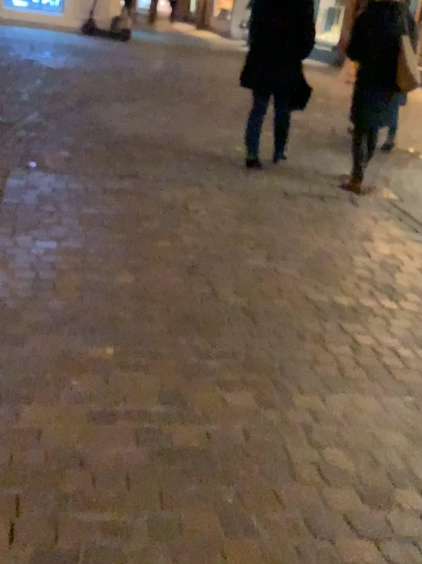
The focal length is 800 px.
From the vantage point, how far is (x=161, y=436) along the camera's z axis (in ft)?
8.18

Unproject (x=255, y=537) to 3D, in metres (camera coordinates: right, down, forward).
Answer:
(0.11, 0.66, 2.07)

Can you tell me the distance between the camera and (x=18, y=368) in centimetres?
279

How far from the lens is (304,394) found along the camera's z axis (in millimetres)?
2878

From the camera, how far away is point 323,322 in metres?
3.55

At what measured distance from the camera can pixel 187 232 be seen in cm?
452

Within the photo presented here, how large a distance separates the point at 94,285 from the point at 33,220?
965 mm

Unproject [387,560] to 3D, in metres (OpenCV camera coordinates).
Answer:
(0.45, 0.71, 2.07)

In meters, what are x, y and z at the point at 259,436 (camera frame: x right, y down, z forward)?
(0.15, 0.49, 2.57)

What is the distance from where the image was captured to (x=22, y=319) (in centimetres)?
318

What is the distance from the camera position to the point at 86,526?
2.03 metres

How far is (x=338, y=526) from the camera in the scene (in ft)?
7.13

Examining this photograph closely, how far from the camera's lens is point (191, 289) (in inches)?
146
